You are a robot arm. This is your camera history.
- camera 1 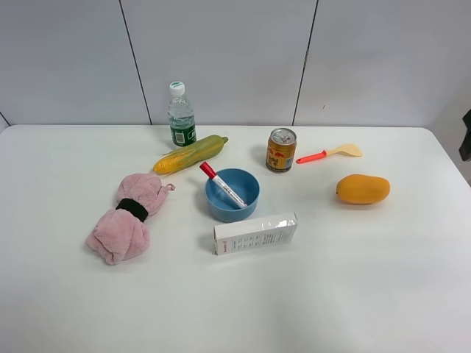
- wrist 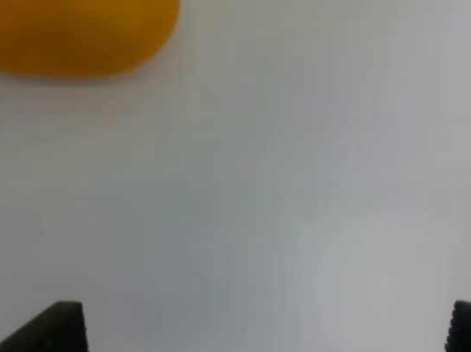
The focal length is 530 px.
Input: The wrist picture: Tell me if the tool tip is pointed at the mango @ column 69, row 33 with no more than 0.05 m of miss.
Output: no
